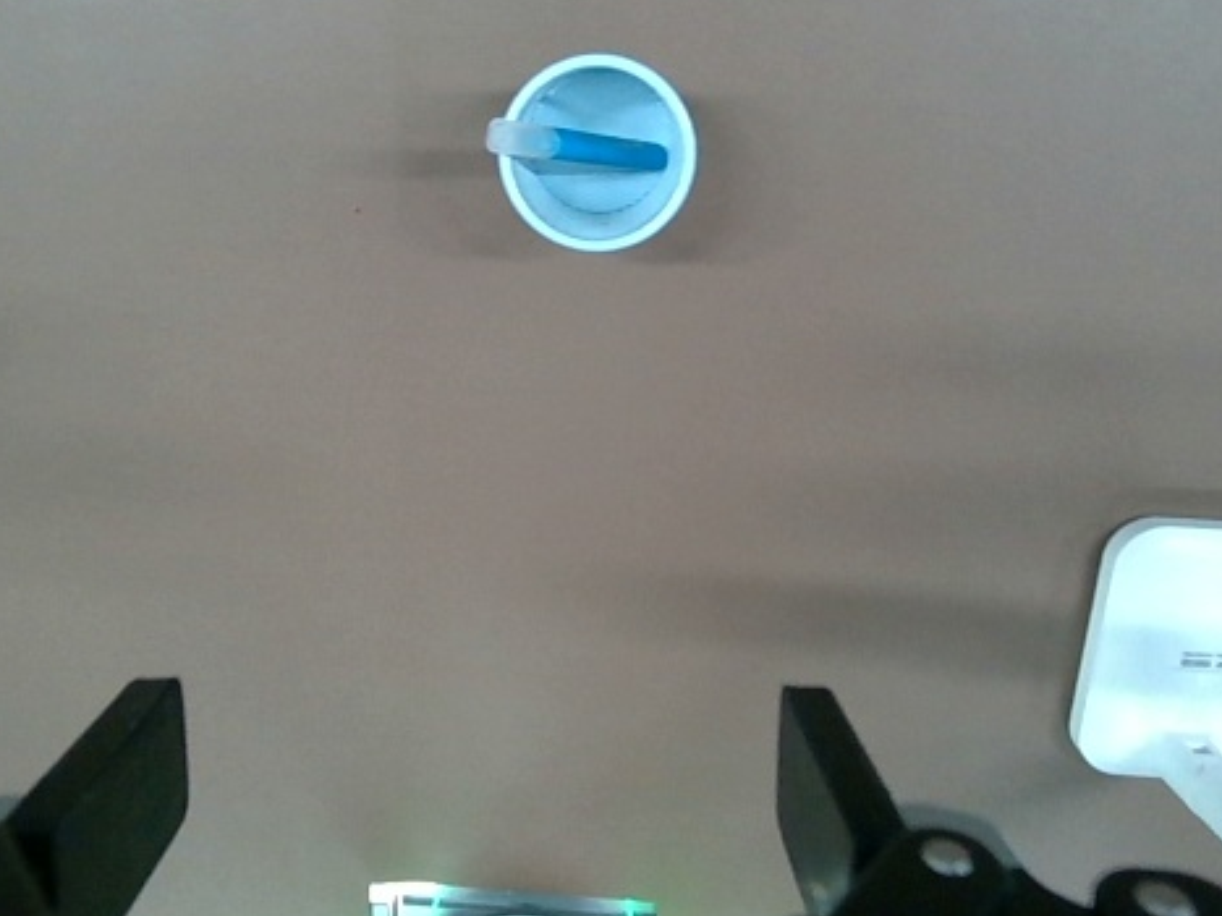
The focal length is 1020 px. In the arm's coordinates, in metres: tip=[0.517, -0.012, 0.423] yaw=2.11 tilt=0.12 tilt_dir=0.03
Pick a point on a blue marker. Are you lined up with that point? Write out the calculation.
Blue marker: pixel (592, 150)
Spot straight below the gripper: (576, 279)
Offset right in the picture: about 0.011 m
Offset up in the picture: about 0.075 m
Picture right, in the arm's axes = (cos(yaw), sin(yaw)) = (cos(2.11), sin(2.11)) = (-0.513, 0.858)
Picture up, in the arm's axes = (-sin(yaw), cos(yaw)) = (-0.858, -0.513)
Move = offset right * picture right + offset up * picture up = 0.011 * (-0.513, 0.858) + 0.075 * (-0.858, -0.513) = (-0.070, -0.029) m
Goal = tip + move = (0.517, -0.012) + (-0.070, -0.029) = (0.447, -0.041) m
Distance to move = sqrt((-0.070)^2 + (-0.029)^2) = 0.076 m
Lined up (within 0.02 m)? 0.076 >= 0.02, so no
